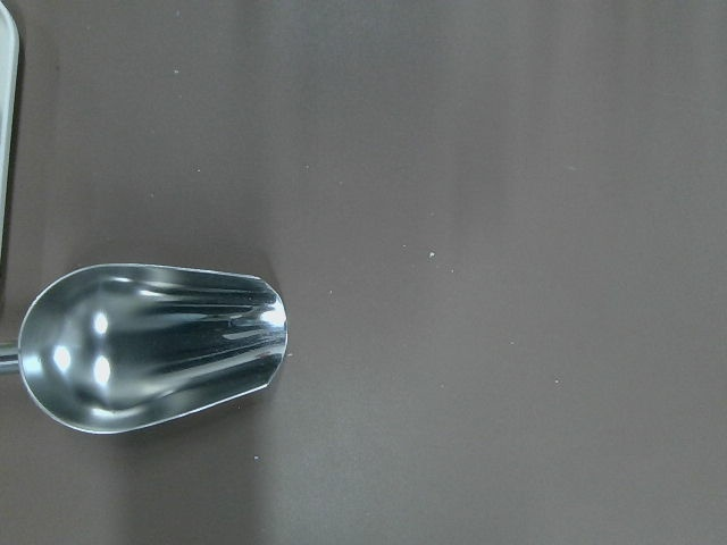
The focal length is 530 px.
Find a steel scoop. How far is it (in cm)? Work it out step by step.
Pixel: (127, 346)
Edge pixels: (143, 265), (143, 426)
Size in pixels = 426 - 265 = 161 px
Physical size: about 9.5 cm
Depth = focal length * physical size / size in pixels = 530 * 9.5 / 161 = 31.3 cm
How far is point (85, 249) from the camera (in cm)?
33.7
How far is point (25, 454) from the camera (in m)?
0.339
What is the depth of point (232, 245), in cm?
34.1
